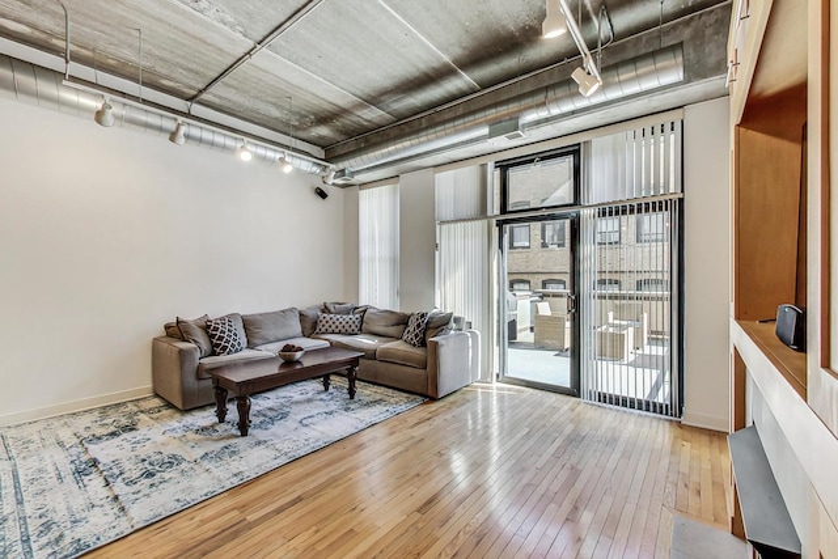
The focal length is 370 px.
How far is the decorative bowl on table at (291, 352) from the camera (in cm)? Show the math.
Opposite edges: (278, 352), (304, 352)
Actual size ≈ 26.6 cm
Size in pixels = 304 − 278 = 26 px
Depth = focal length × actual size ÷ size in pixels = 370 × 26.6 ÷ 26 = 378.5 cm
